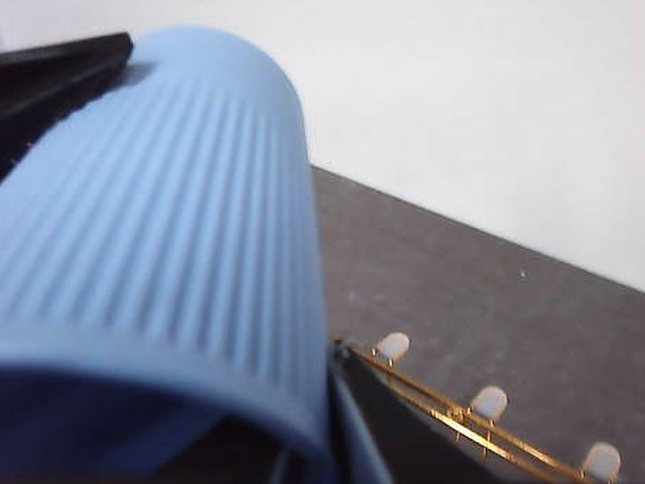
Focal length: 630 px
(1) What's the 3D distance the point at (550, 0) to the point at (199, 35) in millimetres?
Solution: ~575 mm
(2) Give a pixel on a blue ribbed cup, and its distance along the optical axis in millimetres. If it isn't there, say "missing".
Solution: (150, 255), 96 mm
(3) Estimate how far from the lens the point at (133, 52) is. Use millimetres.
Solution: ~168 mm
